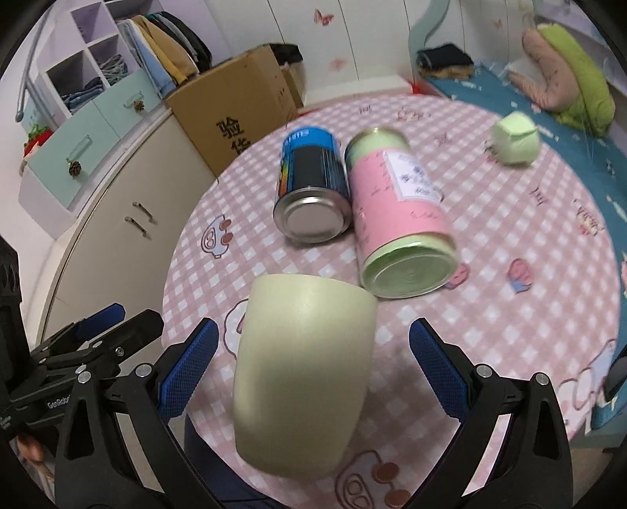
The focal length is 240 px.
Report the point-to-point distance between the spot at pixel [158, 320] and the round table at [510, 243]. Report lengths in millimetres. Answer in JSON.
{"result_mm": 278}
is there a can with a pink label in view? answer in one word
yes
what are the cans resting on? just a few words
round table with pink checkered cloth
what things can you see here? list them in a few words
two cans, pale green cup-like object, small green object, cardboard box, pillows, folded clothes
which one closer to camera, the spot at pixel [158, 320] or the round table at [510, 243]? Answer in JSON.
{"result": "spot at pixel [158, 320]"}
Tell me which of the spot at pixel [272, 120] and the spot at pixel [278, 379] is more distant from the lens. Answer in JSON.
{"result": "spot at pixel [272, 120]"}
